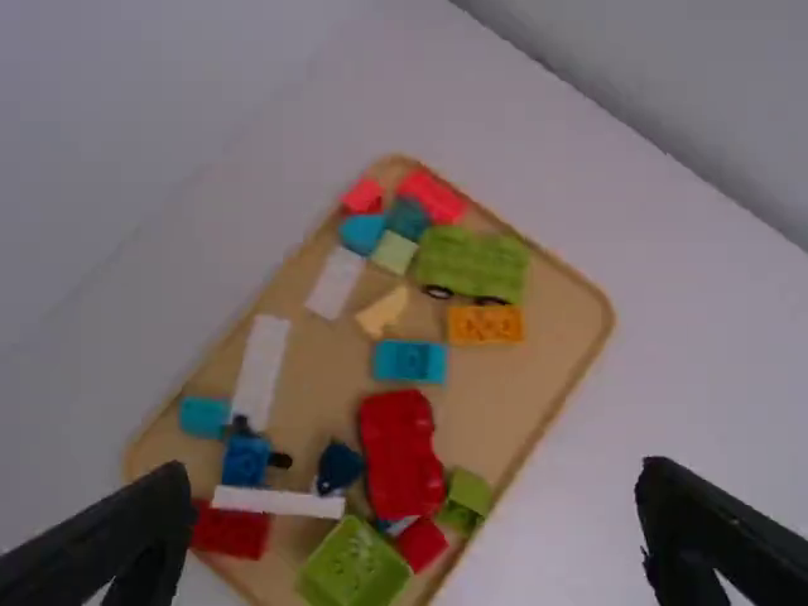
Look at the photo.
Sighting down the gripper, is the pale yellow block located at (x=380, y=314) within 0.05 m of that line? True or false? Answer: False.
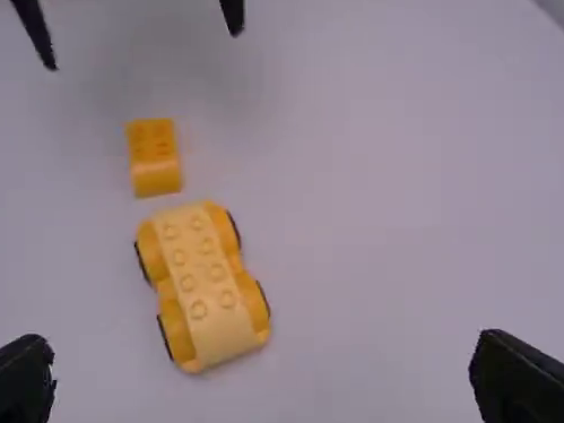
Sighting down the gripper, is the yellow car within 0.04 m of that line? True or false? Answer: False.
